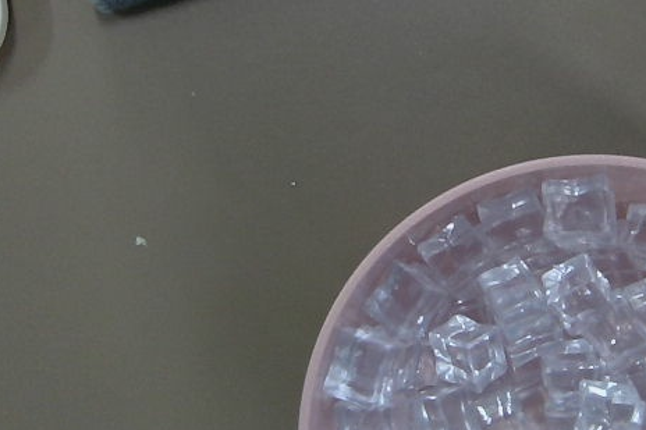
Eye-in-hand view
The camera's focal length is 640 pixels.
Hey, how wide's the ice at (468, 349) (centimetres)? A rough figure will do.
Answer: About 3 centimetres.
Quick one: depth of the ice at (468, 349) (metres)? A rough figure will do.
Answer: About 0.26 metres.
